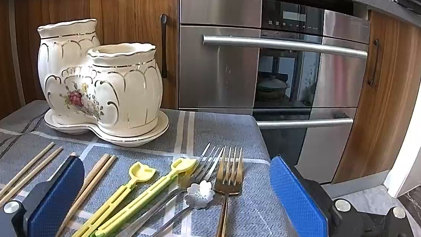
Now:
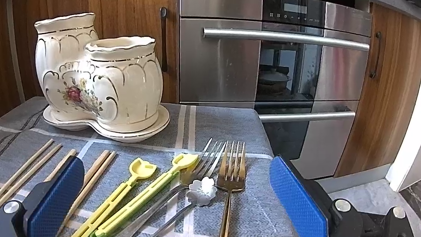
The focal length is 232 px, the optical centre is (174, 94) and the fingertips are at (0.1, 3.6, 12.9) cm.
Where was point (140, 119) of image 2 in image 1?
[140, 124]
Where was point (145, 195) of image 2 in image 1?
[144, 197]
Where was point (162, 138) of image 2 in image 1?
[161, 143]
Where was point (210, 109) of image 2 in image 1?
[209, 115]
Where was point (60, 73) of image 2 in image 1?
[63, 78]
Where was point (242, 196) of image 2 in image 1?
[239, 200]
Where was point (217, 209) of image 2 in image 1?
[214, 212]
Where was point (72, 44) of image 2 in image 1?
[75, 49]
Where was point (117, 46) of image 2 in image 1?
[119, 52]
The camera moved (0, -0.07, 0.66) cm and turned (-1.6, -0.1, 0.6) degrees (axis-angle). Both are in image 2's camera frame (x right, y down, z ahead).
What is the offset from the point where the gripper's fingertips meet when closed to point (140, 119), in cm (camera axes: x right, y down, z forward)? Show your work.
In image 1: (140, 124)
Lens distortion: small
Corrected for the turn = (140, 124) rotated by (1.6, 0.1, -0.6) degrees = (141, 118)
Parallax in x = 141 - 140 = 1 px, too small to triangulate
Estimated depth ≈ 25.6 cm
Right of the camera = (x - centre x) · depth / focal length = (140 - 174) · 25.6 / 232 = -3.8 cm
Down from the camera = (y - centre y) · depth / focal length = (119 - 94) · 25.6 / 232 = 2.8 cm
Offset = (right, down, depth) - fingertips = (-3.8, 2.8, 25.6) - (0.1, 3.6, 12.9) = (-3.9, -0.8, 12.7) cm
Between the fingers? no
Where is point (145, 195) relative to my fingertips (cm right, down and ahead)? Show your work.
In image 1: (144, 197)
Lens distortion: small
Corrected for the turn = (144, 197) rotated by (1.6, 0.1, -0.6) degrees = (146, 190)
Parallax in y = 190 - 195 = -5 px, too small to triangulate
Estimated depth ≈ 18.4 cm
Right of the camera ≈ -2.5 cm
Down from the camera ≈ 8.6 cm
Offset = (right, down, depth) - fingertips = (-2.5, 8.6, 18.4) - (0.1, 3.6, 12.9) = (-2.6, 5.0, 5.5) cm
Between the fingers? no
